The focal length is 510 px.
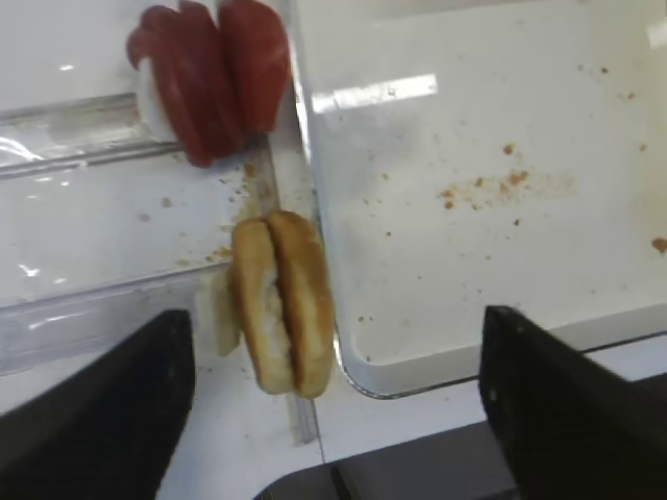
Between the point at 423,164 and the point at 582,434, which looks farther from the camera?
the point at 423,164

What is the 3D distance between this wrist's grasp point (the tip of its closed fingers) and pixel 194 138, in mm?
151

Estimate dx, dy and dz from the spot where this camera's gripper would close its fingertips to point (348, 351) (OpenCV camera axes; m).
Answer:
(0.007, 0.047, 0.183)

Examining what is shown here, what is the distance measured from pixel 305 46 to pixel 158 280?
0.157 m

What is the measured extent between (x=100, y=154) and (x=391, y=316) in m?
0.189

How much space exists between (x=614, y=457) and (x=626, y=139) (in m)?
0.306

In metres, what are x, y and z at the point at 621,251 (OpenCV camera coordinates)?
(0.183, 0.016, 0.328)

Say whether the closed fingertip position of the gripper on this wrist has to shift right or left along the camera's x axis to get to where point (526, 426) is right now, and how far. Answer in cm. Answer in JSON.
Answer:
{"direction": "right", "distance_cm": 3.5}

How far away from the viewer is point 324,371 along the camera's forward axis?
0.708 ft

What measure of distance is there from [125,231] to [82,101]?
74mm

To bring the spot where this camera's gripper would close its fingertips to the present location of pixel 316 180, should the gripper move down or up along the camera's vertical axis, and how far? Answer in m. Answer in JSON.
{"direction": "up", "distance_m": 0.054}

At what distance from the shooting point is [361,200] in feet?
0.988

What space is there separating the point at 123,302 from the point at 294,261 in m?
0.129

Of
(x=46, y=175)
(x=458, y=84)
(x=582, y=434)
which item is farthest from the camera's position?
(x=458, y=84)

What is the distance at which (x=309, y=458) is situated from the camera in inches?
12.13

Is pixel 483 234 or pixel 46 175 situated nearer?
pixel 46 175

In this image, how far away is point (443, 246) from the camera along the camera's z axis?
310 mm

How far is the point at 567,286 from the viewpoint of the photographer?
324 millimetres

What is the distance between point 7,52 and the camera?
0.892 ft

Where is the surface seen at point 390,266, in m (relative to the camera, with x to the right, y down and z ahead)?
(0.033, 0.024, 0.306)

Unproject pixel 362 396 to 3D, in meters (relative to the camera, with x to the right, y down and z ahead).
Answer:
(0.017, 0.103, 0.311)

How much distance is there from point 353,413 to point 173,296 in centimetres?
12.8

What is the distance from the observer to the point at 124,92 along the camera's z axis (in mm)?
281

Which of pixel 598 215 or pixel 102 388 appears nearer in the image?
pixel 102 388

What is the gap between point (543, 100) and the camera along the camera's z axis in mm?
314

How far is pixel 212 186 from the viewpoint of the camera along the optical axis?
0.955 ft

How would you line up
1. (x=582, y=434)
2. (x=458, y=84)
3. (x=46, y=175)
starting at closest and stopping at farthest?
1. (x=582, y=434)
2. (x=46, y=175)
3. (x=458, y=84)
